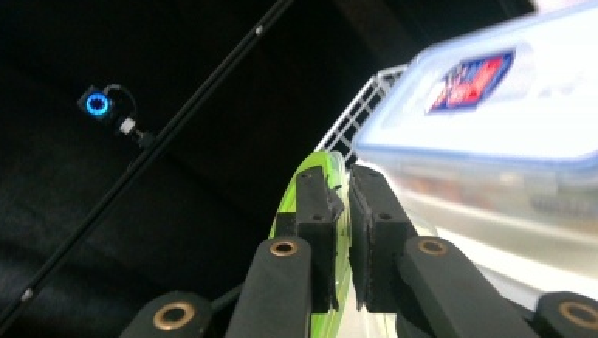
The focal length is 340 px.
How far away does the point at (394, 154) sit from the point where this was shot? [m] 0.233 metres.
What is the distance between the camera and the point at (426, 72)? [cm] 27.2 centimetres.
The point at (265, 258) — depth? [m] 0.071 metres.
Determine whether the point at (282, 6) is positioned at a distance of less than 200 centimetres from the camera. Yep.
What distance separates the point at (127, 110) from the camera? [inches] 41.9 inches.
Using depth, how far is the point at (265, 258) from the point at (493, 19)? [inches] 54.8 inches.
